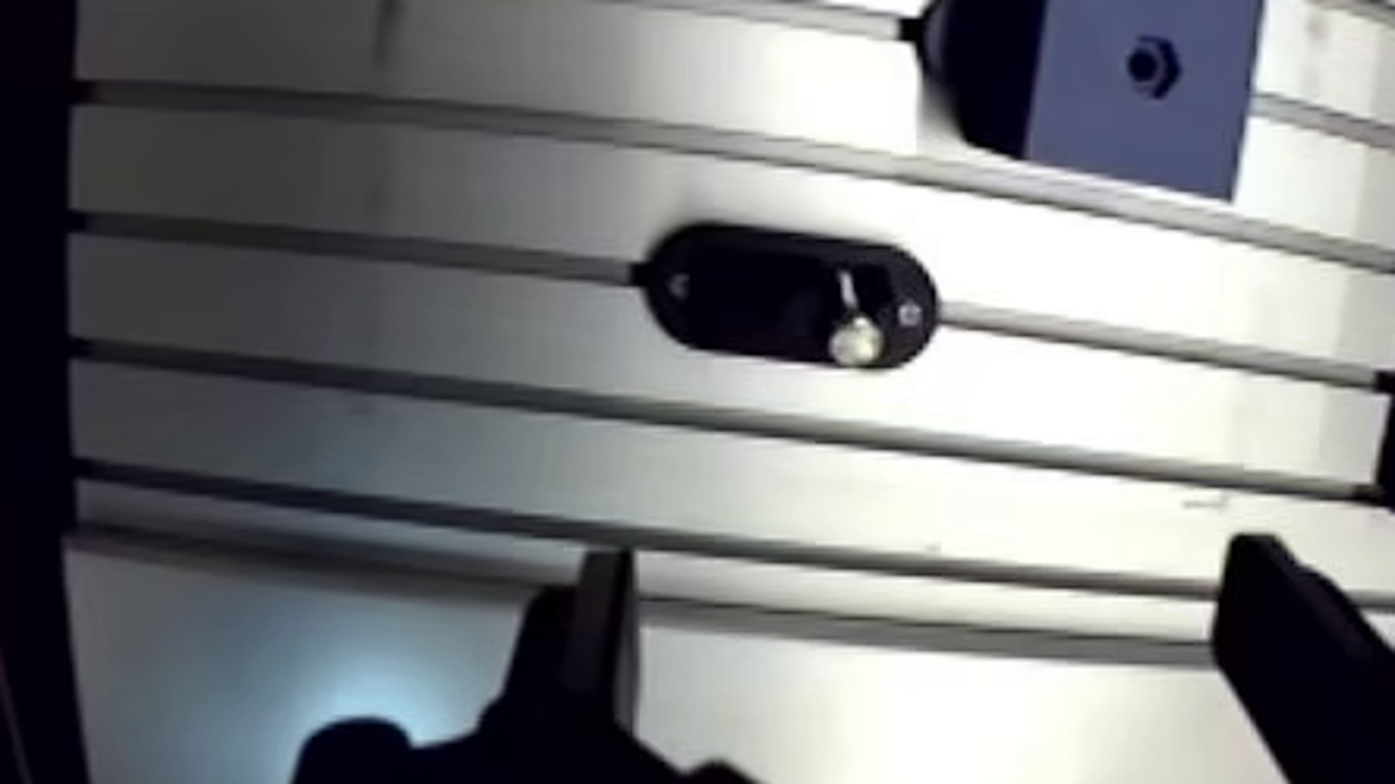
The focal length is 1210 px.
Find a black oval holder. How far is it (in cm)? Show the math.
Pixel: (763, 288)
Edges: (628, 277), (940, 313)
Size in pixels = √((940 - 628)² + (313 - 277)²) = 314 px
Actual size ≈ 11.3 cm
Depth = focal length · actual size / size in pixels = 1210 · 11.3 / 314 = 43.5 cm
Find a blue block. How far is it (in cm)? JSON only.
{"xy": [1097, 55], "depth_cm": 34.3}
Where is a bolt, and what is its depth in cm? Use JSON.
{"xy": [864, 335], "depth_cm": 39.1}
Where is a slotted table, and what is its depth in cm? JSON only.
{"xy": [436, 445], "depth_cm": 44.4}
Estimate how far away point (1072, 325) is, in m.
0.448
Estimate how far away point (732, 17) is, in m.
0.403
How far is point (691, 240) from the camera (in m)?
0.417
